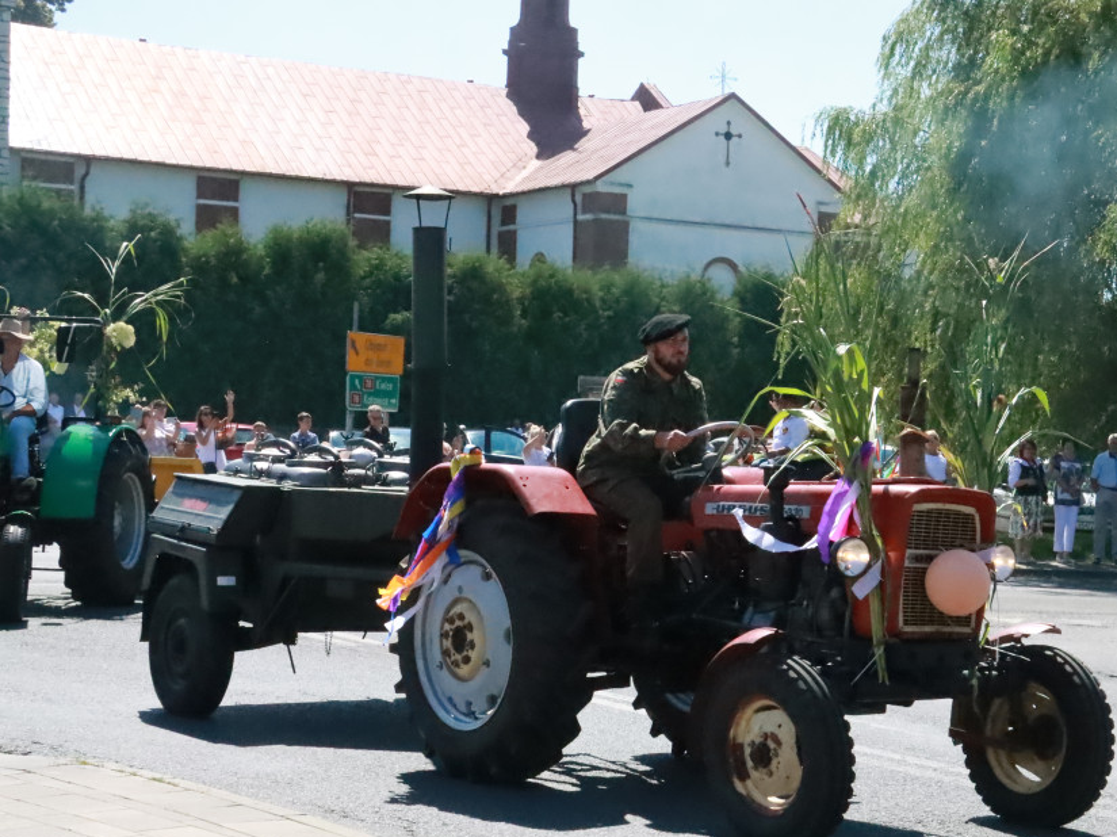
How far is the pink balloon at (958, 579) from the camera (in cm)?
715.6
